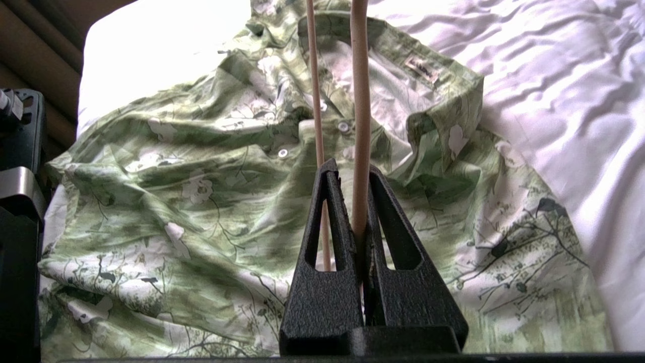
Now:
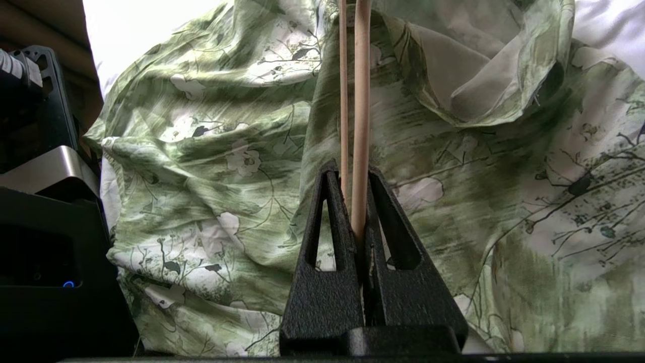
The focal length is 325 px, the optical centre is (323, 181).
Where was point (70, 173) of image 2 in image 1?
[21, 191]
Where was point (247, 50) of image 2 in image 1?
[218, 108]
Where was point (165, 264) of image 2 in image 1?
[100, 274]
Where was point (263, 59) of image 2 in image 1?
[229, 116]
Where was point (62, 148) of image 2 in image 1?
[21, 169]
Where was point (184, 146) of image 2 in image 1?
[146, 173]
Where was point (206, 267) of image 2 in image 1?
[143, 279]
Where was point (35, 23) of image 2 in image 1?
[22, 82]
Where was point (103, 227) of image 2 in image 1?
[37, 247]
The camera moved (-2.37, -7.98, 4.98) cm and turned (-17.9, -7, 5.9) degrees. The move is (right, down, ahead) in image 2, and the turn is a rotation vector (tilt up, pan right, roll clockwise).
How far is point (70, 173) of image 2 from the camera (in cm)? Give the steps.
In image 1: (21, 191)
Lens distortion: small
With the camera's turn undone = (21, 191) rotated by (17.9, 7, -5.9) degrees = (79, 119)
Parallax in y = 119 - 173 = -54 px
Pixels from centre = 119 - 181 = -62 px
Depth = (focal length * move down - pixels from centre * move ahead) / parallax = (325 * (-7.98) - (-62) * 4.98) / (-54) = (-2593.5 - (-308.76)) / (-54) = -2284.74 / (-54) = 42.3 cm
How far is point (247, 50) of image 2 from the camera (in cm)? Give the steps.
In image 1: (218, 108)
Lens distortion: small
With the camera's turn undone = (218, 108) rotated by (17.9, 7, -5.9) degrees = (238, 5)
Parallax in y = 5 - 50 = -45 px
Pixels from centre = 5 - 181 = -176 px
Depth = (focal length * move down - pixels from centre * move ahead) / parallax = (325 * (-7.98) - (-176) * 4.98) / (-45) = (-2593.5 - (-876.48)) / (-45) = -1717.02 / (-45) = 38.2 cm
